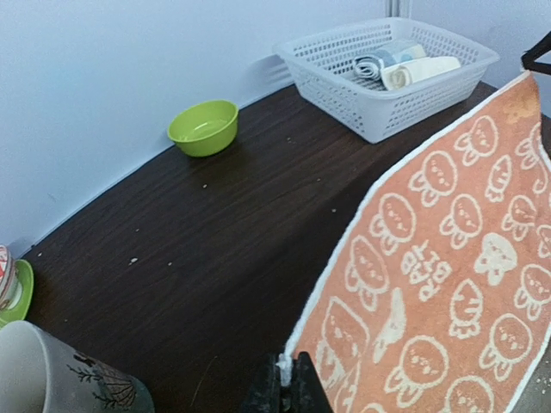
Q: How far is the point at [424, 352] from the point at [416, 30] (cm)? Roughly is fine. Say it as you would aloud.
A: Sixty-one centimetres
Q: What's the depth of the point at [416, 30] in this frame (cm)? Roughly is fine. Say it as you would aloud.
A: Forty-eight centimetres
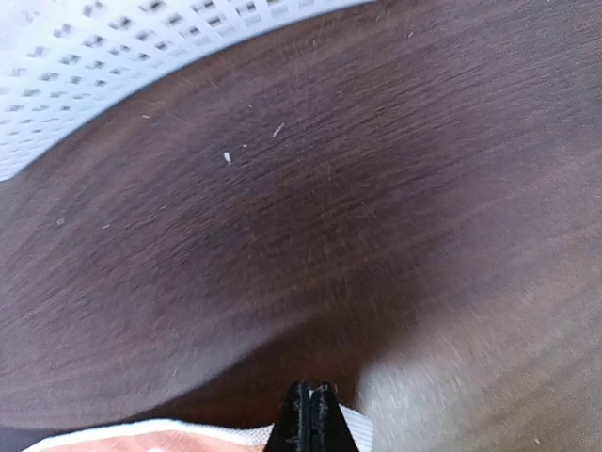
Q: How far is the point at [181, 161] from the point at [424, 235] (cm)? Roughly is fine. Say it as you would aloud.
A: Eleven centimetres
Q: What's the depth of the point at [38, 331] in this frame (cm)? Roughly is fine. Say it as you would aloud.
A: Fourteen centimetres
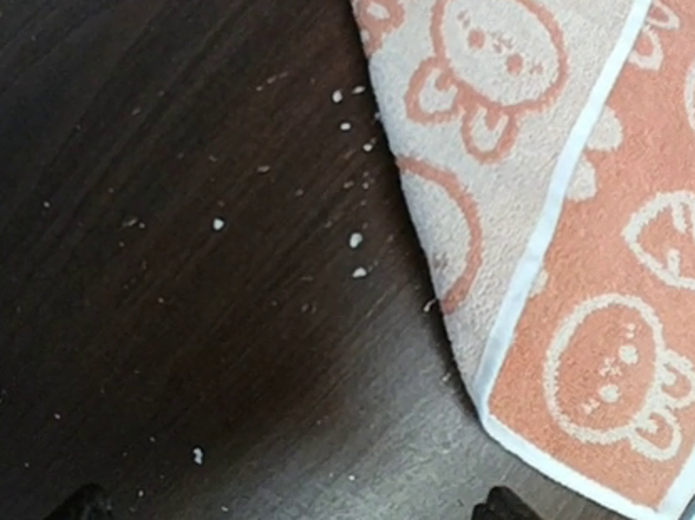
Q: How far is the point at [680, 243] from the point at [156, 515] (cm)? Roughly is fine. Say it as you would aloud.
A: Twenty centimetres
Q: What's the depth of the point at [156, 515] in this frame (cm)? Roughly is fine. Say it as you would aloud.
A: Sixteen centimetres
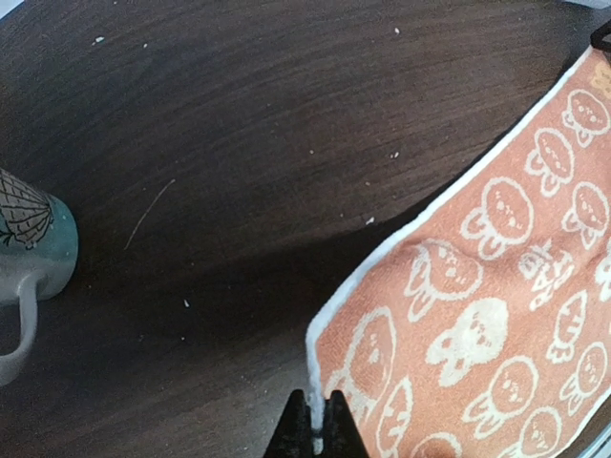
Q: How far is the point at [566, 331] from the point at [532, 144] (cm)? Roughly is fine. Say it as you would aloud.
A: Fifteen centimetres
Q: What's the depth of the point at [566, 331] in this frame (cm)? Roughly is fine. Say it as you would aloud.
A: Eighteen centimetres
